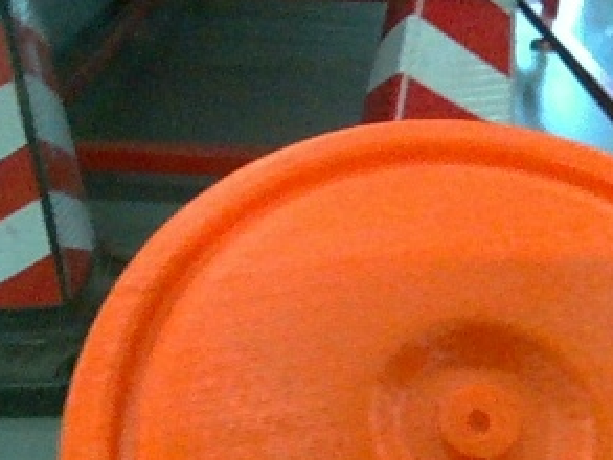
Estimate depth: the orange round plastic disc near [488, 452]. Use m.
0.071 meters
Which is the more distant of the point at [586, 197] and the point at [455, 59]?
The point at [455, 59]
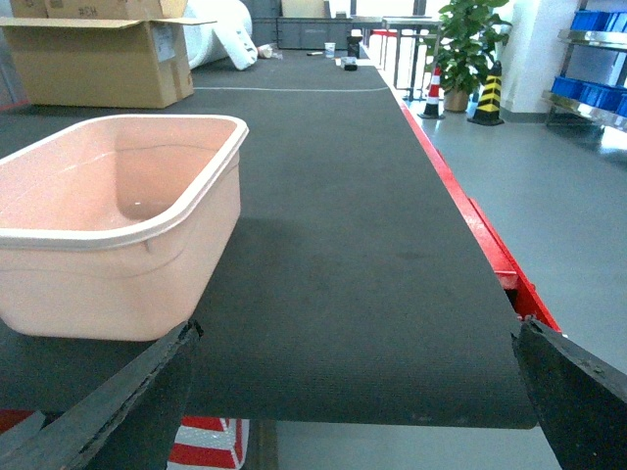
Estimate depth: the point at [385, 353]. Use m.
0.392 meters
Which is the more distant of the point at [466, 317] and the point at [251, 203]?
The point at [251, 203]
